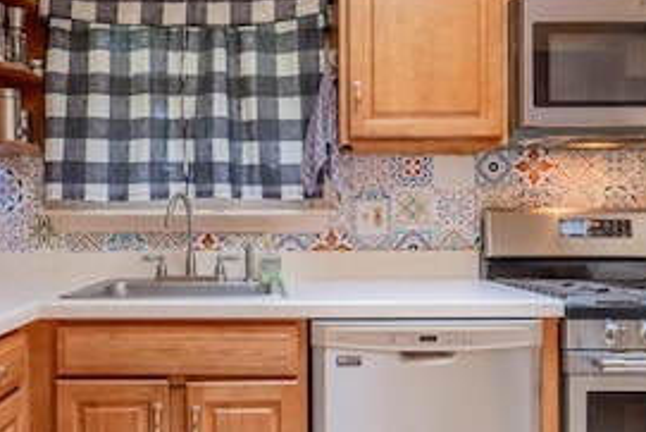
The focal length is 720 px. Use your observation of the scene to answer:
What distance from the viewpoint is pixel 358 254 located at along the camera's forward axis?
2.49 m

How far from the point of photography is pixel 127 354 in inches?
72.0

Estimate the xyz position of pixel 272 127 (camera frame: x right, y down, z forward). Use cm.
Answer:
(-18, -30, 242)

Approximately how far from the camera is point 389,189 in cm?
252

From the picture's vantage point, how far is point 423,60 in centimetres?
225

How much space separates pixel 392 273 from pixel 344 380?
0.69m

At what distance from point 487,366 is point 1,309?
123cm

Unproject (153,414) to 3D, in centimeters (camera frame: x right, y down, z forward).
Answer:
(-45, 52, 182)

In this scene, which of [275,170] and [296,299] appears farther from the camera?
[275,170]

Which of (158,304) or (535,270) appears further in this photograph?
(535,270)

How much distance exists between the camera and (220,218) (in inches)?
96.1

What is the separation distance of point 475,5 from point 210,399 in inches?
55.9

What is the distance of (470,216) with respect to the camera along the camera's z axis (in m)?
2.53

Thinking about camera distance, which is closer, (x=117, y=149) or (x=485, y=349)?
(x=485, y=349)

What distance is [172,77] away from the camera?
94.9 inches

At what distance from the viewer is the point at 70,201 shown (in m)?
2.34

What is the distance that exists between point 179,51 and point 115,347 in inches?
42.4

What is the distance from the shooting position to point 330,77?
2.37 m

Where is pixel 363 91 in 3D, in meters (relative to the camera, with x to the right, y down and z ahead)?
(0.12, -0.38, 2.23)

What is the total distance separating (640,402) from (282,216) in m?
1.20

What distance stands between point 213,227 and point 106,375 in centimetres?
76
